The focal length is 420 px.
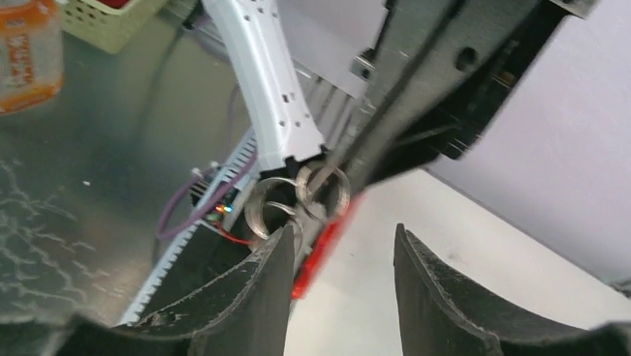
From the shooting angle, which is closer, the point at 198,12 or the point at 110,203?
the point at 110,203

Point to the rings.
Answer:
[301, 194]

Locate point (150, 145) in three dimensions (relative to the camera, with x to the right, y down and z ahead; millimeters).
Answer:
(-208, -41, 550)

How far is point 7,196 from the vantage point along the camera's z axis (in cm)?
45.4

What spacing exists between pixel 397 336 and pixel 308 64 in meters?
0.47

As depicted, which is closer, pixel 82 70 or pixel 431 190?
pixel 82 70

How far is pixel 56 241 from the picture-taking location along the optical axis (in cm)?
45.0

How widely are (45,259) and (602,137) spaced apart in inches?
30.85

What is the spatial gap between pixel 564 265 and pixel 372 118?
2.588 ft

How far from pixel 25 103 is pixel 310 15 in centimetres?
40.7

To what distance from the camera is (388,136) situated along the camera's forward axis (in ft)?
0.54

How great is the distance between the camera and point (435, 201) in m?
0.72

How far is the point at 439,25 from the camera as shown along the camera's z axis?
156mm

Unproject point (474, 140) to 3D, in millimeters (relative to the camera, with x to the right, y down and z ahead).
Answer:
(79, -19, 202)

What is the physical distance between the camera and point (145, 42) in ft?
2.08

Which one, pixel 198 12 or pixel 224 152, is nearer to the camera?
pixel 224 152

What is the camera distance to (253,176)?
0.59 m

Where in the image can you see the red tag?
[320,247]

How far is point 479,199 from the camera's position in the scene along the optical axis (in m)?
0.83
